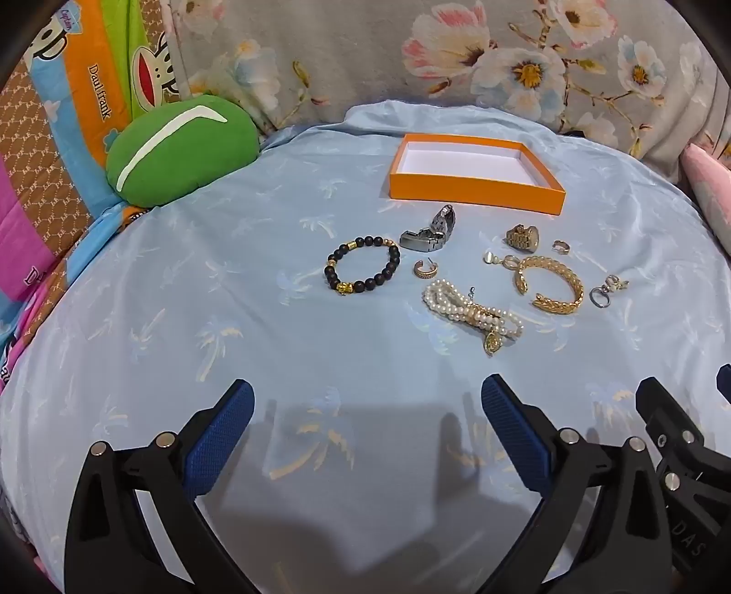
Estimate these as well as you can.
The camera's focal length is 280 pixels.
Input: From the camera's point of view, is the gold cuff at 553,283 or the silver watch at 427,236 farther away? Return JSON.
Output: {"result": "silver watch"}
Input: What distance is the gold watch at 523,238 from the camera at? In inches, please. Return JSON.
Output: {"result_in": 8.4}
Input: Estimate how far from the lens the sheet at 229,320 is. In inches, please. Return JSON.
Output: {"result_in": 7.5}
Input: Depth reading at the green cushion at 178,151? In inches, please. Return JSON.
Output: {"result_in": 16.1}
